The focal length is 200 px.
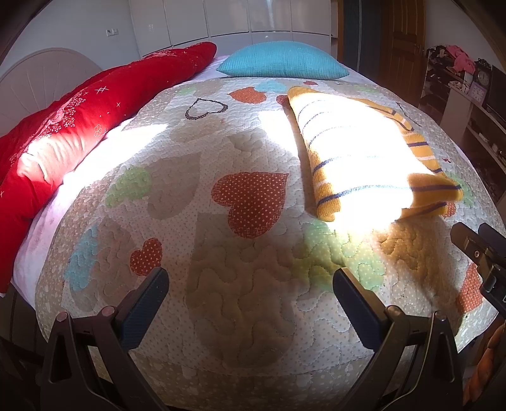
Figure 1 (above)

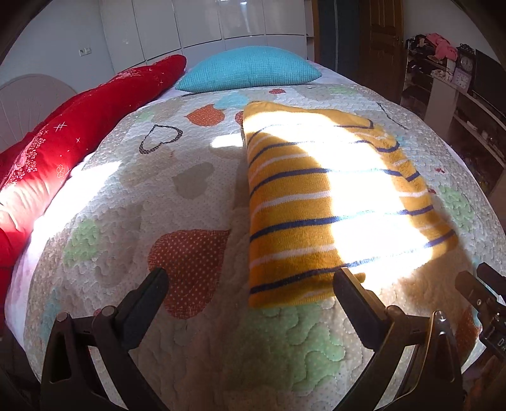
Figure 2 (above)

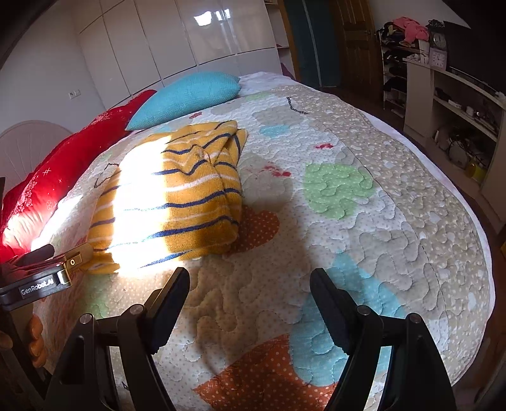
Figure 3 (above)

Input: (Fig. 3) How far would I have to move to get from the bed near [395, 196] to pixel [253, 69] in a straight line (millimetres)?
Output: 2136 mm.
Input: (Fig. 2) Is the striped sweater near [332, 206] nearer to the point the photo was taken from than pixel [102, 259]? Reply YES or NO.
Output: YES.
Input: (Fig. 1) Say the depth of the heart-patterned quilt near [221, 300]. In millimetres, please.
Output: 144 mm.
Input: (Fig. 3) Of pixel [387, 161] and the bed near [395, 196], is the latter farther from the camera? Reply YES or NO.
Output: NO.
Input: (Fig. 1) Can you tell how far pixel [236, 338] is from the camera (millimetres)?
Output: 125 mm.
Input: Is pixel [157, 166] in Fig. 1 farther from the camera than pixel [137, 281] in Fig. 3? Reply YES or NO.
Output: YES.
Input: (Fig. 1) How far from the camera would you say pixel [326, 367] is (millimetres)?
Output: 104 mm.
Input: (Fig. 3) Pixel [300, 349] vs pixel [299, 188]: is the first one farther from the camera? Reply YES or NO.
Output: NO.
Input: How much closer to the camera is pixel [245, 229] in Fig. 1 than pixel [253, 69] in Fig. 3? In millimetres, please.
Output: 1438 mm.
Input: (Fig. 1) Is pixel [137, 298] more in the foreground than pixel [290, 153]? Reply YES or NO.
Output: YES.
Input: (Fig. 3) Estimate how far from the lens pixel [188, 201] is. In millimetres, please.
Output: 177 mm.
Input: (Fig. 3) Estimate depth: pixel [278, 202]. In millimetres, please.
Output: 192 mm.
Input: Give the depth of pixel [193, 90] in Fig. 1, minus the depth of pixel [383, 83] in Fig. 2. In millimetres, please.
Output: -1188 mm.
